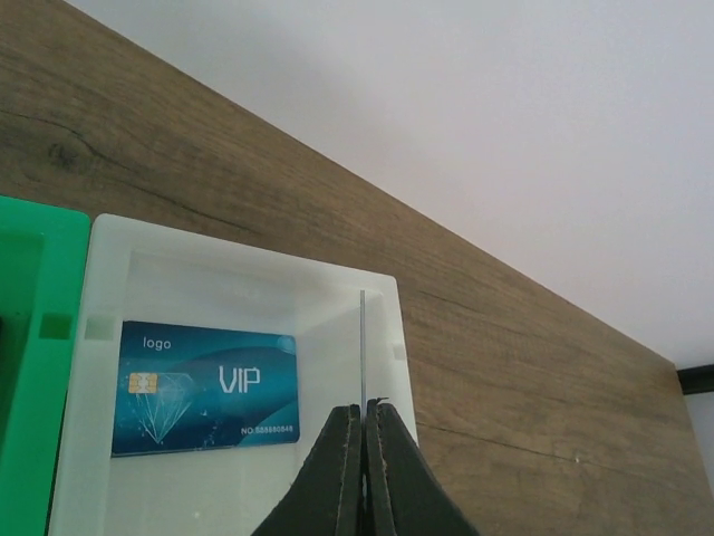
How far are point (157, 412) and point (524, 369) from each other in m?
0.304

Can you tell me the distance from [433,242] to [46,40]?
0.280 m

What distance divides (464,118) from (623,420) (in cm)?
37.6

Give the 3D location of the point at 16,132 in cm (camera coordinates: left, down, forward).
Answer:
(15.7, -6.4, 19.7)

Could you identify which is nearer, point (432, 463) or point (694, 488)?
point (432, 463)

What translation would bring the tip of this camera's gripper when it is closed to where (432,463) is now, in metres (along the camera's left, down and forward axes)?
(-0.044, 0.088, 0.182)

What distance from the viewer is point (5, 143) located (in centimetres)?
19.2

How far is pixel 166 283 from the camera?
15.9cm

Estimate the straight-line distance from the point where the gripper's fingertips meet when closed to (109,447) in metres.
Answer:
0.067

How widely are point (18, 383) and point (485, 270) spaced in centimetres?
35.6

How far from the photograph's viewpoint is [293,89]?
27.6 centimetres

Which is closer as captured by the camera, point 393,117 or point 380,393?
point 380,393

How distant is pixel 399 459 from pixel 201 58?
0.271m

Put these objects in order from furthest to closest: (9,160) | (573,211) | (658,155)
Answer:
(573,211) > (658,155) > (9,160)

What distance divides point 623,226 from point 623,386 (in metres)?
0.223

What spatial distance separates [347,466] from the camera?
0.216 ft

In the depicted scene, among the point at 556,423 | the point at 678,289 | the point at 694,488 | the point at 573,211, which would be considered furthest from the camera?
the point at 694,488

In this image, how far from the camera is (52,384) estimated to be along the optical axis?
0.107 m

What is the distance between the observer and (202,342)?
0.667ft

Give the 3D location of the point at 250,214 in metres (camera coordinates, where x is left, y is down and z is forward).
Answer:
(0.066, -0.034, 0.260)

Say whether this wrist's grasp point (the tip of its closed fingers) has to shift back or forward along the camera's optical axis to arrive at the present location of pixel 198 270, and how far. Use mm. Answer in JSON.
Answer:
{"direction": "forward", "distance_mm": 59}

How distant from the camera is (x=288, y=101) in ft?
0.930

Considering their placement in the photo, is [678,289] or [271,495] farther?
[678,289]

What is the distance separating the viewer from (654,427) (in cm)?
49.9

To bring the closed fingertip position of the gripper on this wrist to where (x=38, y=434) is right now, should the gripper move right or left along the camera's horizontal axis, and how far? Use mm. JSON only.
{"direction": "left", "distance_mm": 77}

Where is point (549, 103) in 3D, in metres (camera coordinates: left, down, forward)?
(-0.116, -0.104, 0.269)

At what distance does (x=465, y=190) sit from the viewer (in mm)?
344
